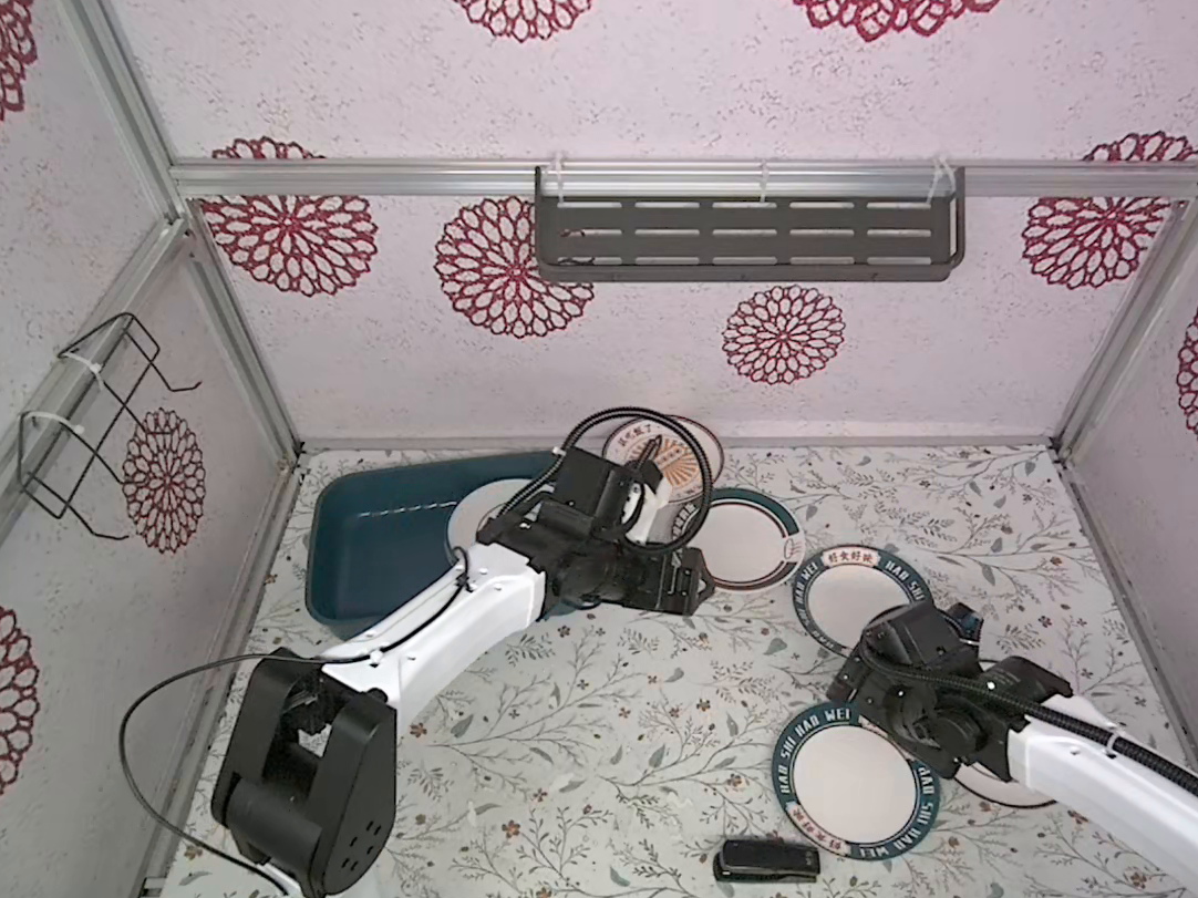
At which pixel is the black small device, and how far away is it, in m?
(745, 859), 0.858 m
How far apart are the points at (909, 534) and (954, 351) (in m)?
0.27
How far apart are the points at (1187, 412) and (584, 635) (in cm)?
81.0
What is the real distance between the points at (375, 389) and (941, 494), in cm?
83.5
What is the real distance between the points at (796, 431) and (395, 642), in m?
0.89
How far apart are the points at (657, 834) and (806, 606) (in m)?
0.34
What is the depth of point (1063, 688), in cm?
59.1
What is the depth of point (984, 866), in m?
0.85
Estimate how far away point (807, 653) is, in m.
1.01
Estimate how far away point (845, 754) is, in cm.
92.8
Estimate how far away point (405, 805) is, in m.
0.90
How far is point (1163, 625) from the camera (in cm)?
109.2
